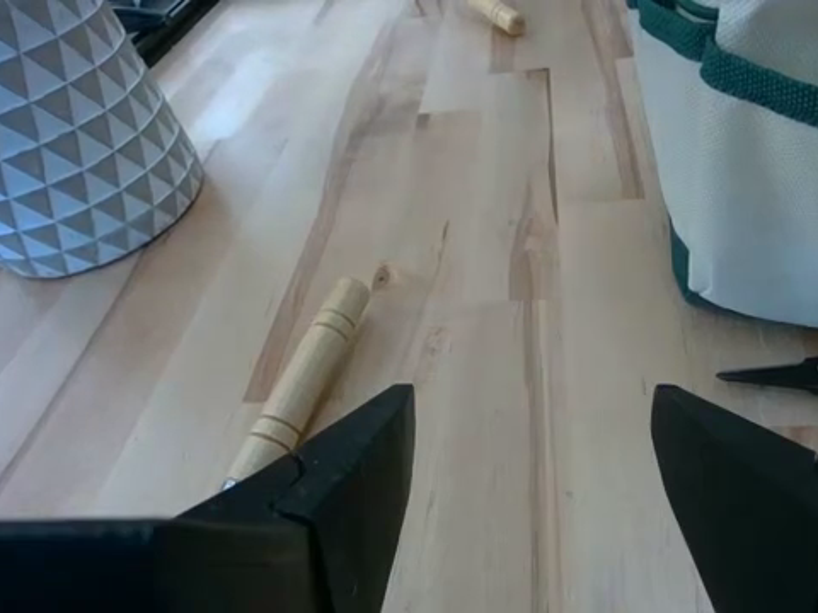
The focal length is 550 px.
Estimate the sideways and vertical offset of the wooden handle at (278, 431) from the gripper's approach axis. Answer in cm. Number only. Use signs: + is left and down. [8.4, 5.2]
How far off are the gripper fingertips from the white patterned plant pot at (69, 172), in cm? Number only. 28.0
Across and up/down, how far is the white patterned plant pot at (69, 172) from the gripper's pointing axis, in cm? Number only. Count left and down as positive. [21.5, -2.8]
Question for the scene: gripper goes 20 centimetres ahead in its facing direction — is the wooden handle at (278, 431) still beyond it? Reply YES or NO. NO
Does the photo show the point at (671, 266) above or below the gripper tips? above
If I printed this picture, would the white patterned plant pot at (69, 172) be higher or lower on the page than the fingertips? higher
